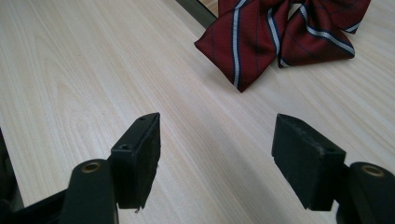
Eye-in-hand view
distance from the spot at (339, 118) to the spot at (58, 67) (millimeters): 283
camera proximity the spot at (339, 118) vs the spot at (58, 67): spot at (339, 118)
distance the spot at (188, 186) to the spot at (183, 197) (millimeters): 9
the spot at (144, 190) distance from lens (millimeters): 75
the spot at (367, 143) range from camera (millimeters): 160
